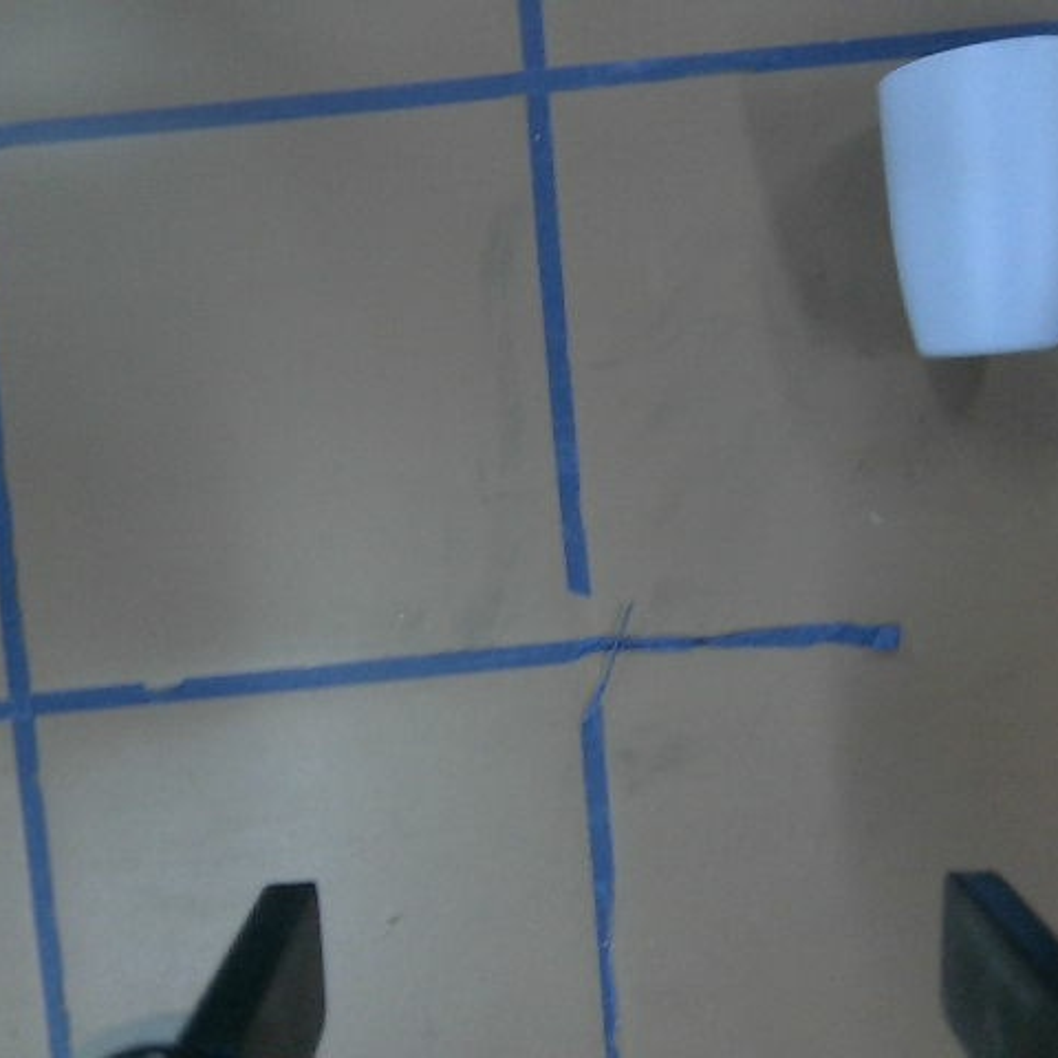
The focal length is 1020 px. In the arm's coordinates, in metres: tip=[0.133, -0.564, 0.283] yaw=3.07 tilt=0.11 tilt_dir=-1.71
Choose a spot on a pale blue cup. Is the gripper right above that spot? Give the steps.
Pale blue cup: at (988, 122)
Going straight down, the gripper lands at: (579, 672)
Gap right in the picture ≈ 0.148 m
Gap up in the picture ≈ 0.202 m
Picture right, in the arm's axes = (cos(yaw), sin(yaw)) = (cos(3.07), sin(3.07)) = (-0.997, 0.072)
Picture up, in the arm's axes = (-sin(yaw), cos(yaw)) = (-0.072, -0.997)
Move = gap right × picture right + gap up × picture up = 0.148 × (-0.997, 0.072) + 0.202 × (-0.072, -0.997) = (-0.162, -0.191) m
New position = tip + move = (0.133, -0.564) + (-0.162, -0.191) = (-0.029, -0.755) m
Distance to move = √((-0.162)² + (-0.191)²) = 0.250 m
Lined up (within 0.02 m)? 0.250 ≥ 0.02, so no
